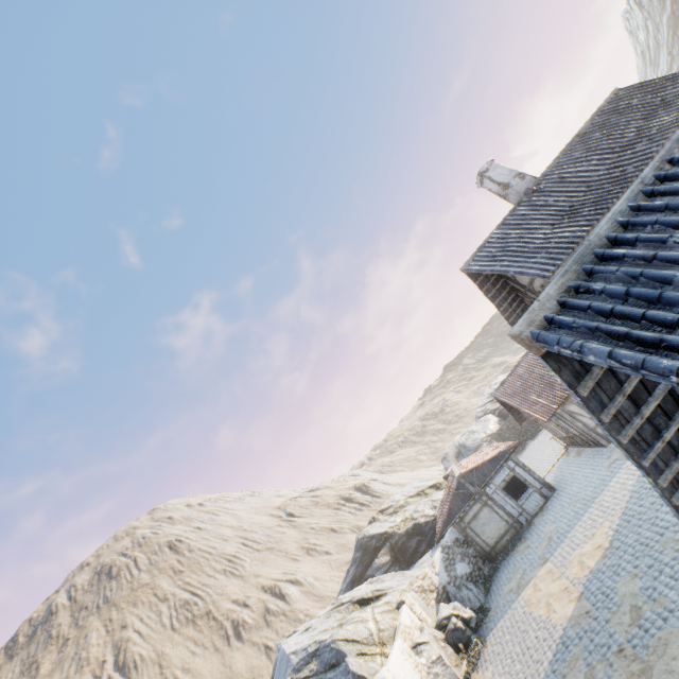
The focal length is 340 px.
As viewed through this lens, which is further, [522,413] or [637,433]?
[522,413]

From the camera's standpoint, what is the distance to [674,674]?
7.21 meters

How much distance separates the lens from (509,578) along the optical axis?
17141 mm

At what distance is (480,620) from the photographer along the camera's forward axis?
1638 centimetres

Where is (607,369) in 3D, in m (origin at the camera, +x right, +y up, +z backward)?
(2.59, -0.29, -3.28)

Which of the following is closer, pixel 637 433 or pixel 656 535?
pixel 637 433

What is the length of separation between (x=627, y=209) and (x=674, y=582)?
441 inches

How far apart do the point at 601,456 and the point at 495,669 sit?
38.0 feet

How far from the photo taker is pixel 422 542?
30.7 meters

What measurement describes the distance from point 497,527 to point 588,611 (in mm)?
10256

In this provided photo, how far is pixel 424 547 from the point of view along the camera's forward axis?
3036 centimetres

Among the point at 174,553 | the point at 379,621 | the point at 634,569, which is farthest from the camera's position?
the point at 174,553

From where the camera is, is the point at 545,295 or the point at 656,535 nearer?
the point at 545,295

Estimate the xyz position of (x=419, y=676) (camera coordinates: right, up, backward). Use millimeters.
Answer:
(3058, -12860, -12961)

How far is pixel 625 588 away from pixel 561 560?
4.56 metres

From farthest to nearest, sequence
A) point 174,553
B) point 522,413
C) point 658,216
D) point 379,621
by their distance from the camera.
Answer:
1. point 174,553
2. point 522,413
3. point 379,621
4. point 658,216

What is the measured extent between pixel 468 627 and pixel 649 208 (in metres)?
20.0

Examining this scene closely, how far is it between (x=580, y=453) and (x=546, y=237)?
16216 millimetres

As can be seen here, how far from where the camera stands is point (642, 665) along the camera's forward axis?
313 inches

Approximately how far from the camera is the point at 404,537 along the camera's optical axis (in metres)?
31.7

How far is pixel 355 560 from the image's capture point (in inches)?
1286

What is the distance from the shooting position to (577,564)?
13000 mm

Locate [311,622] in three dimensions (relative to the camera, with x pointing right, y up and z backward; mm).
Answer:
(-1835, -18452, -22156)
